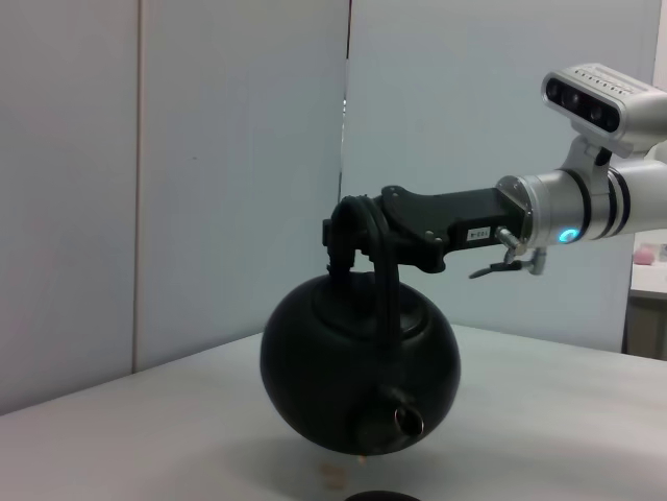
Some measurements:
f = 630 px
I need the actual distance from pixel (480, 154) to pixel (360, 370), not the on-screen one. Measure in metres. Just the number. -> 0.558
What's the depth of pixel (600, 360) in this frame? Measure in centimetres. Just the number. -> 73.6
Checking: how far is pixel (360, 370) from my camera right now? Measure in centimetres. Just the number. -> 35.2
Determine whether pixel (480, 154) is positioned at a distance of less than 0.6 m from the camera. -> No
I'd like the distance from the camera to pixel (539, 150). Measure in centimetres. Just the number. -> 80.8
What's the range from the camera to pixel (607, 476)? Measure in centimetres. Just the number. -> 44.1
